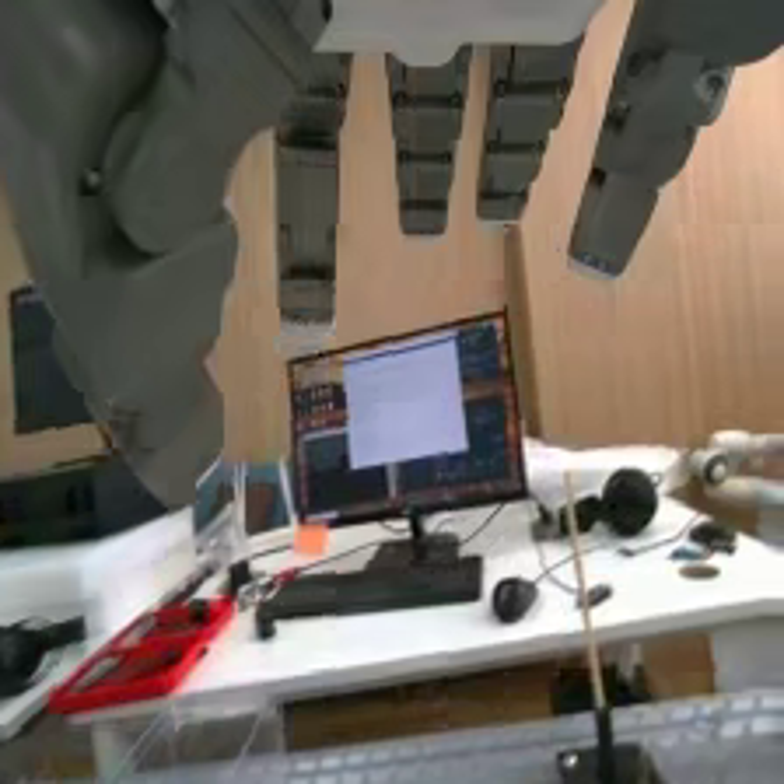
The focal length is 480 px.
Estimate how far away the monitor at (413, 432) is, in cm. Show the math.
Real size ≈ 52.3 cm
Endpoints: (294, 452), (515, 415)
Size in pixels = sqrt((515 - 294)^2 + (452 - 415)^2) = 224 px
Depth = focal length * real size / size in pixels = 480 * 52.3 / 224 = 112.1 cm
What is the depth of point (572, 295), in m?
2.486
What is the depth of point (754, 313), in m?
2.488
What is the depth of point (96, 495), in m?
1.100
